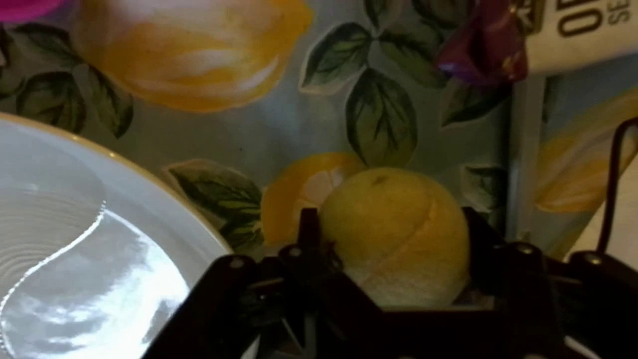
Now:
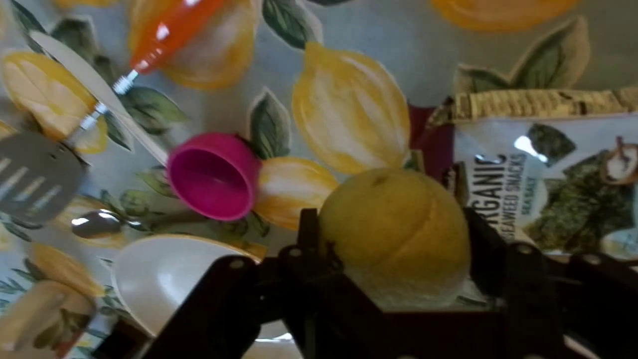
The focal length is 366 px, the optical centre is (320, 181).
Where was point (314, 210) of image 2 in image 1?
on the gripper
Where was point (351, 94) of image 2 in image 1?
out of view
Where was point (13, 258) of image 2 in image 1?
out of view
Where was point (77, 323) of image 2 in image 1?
out of view
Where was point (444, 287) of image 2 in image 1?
moved
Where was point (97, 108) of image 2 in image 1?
out of view
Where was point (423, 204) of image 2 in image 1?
moved
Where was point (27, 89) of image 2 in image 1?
out of view
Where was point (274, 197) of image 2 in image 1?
[145, 39]
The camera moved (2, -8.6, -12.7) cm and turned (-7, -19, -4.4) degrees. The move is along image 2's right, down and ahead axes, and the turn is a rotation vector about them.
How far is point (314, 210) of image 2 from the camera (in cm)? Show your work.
Match in image 1: it moves with the camera, so can't triangulate
Depth by eye ≈ 15.8 cm
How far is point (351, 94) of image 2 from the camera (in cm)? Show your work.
Match in image 1: out of view, so can't triangulate
Depth by eye ≈ 21.1 cm
